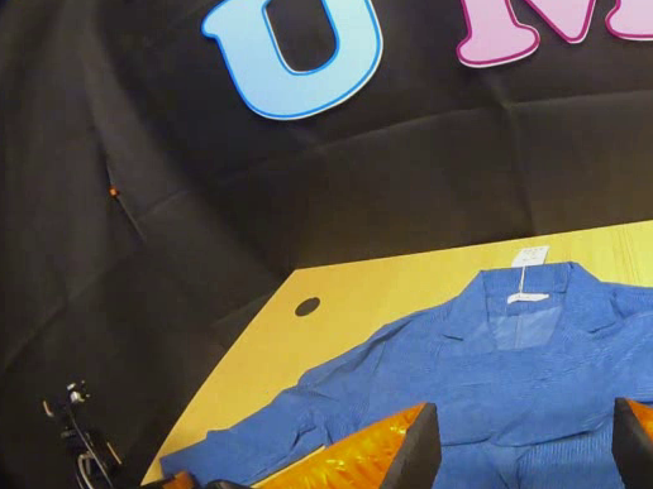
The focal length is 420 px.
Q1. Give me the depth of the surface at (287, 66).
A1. 60.2 centimetres

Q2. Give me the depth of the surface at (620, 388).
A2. 26.2 centimetres

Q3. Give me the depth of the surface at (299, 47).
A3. 57.3 centimetres

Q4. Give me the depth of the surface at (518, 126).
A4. 50.9 centimetres

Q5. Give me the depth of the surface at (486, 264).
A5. 61.6 centimetres

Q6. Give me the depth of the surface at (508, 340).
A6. 43.0 centimetres

